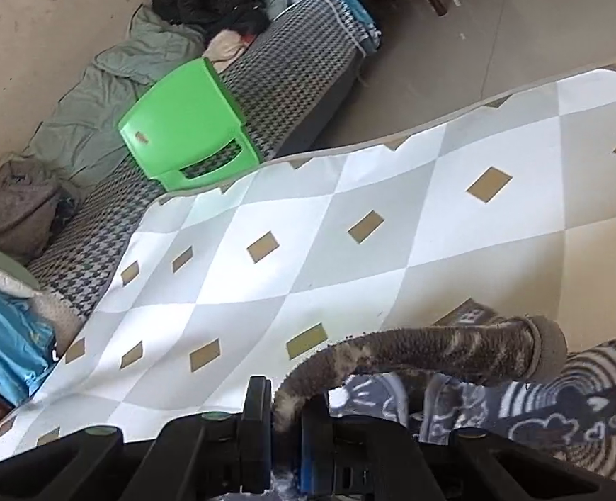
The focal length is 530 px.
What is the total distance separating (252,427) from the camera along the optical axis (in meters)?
0.099

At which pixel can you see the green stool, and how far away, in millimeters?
[183, 131], 988 millimeters

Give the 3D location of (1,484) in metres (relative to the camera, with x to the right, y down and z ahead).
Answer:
(-0.048, 0.036, 0.067)

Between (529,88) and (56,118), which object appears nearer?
(529,88)

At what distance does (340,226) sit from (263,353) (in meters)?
0.216

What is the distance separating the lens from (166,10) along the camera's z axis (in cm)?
194.3

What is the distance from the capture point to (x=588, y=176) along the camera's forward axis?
0.454 metres

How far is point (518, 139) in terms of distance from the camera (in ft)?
1.842

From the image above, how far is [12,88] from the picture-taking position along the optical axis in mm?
1545

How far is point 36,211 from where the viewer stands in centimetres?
126.3

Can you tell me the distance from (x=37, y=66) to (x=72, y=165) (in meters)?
0.506

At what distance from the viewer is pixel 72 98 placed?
160.9cm

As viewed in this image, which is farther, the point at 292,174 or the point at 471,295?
the point at 292,174

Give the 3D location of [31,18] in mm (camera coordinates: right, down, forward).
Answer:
(-1005, -868, 1624)

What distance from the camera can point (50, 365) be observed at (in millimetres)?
843

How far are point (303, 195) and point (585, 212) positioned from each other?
0.455 m

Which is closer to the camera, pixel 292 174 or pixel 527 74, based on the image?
pixel 292 174

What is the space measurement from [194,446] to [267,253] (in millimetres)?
661
